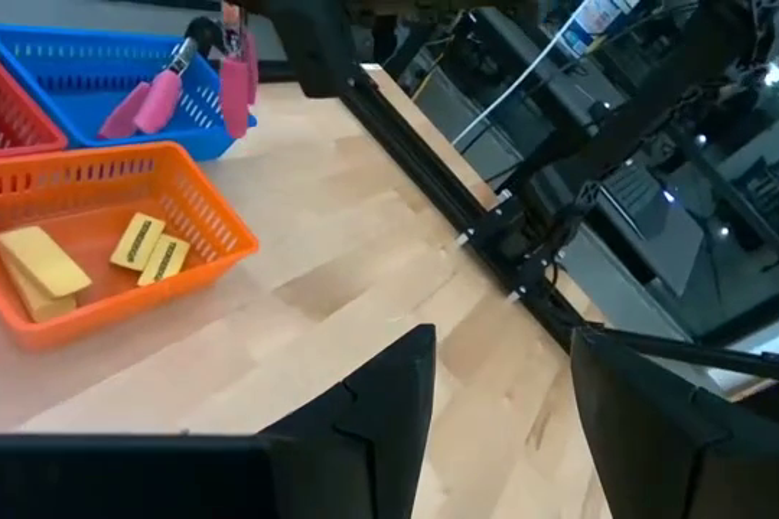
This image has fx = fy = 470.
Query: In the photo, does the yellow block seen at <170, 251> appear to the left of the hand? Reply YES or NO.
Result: YES
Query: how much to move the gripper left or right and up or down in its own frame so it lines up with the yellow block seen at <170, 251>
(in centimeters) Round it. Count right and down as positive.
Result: -24, 6
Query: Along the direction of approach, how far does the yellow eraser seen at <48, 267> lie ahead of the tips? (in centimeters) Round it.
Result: 18
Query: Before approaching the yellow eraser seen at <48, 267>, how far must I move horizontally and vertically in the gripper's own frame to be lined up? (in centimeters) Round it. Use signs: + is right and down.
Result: -27, 5
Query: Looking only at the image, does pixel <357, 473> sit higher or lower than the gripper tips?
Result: lower
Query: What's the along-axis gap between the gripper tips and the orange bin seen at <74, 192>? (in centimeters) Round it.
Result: 23
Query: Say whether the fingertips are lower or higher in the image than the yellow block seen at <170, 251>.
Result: lower
